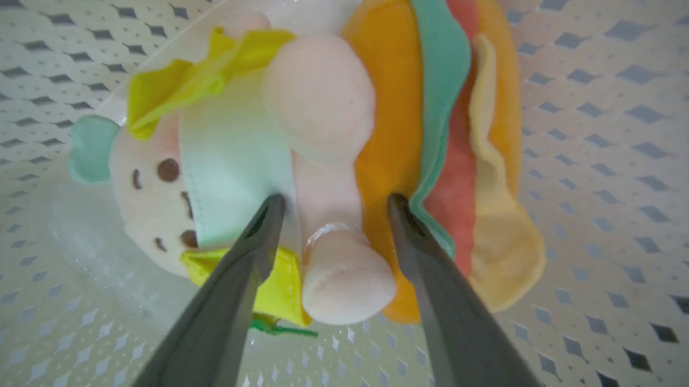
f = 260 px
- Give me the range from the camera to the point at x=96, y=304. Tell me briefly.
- The range from the camera to the point at x=96, y=304 is 0.151 m.
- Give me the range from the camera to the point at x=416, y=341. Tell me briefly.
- The range from the camera to the point at x=416, y=341 is 0.142 m.
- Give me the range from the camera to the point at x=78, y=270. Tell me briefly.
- The range from the camera to the point at x=78, y=270 is 0.152 m.
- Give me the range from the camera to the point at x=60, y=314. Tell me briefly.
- The range from the camera to the point at x=60, y=314 is 0.136 m.
